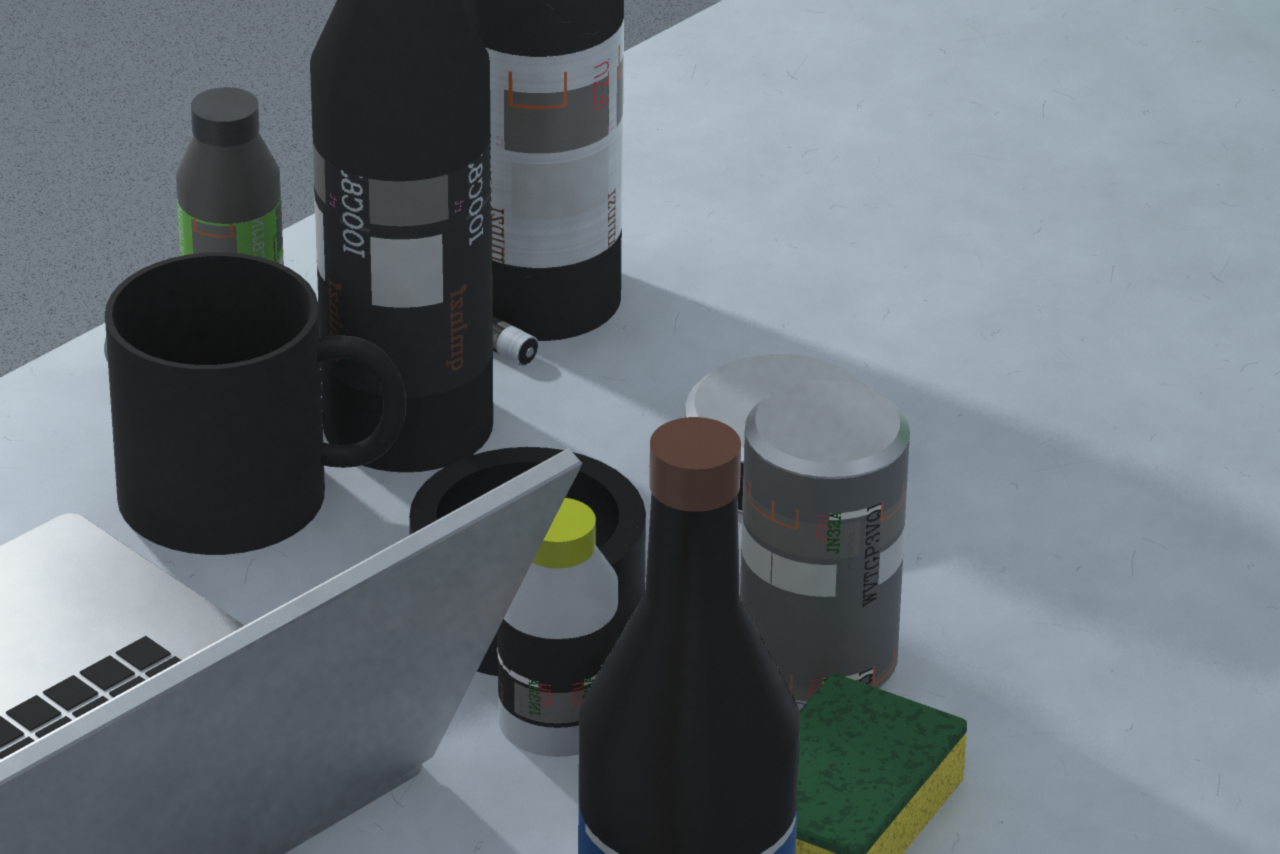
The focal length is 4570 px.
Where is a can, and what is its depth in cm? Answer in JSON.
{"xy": [825, 531], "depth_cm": 181.9}
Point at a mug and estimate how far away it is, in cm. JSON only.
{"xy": [231, 421], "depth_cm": 191.7}
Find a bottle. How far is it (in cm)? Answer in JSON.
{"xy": [556, 636], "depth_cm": 181.0}
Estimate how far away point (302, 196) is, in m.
3.450
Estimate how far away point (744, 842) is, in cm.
155.7
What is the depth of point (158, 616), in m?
1.899
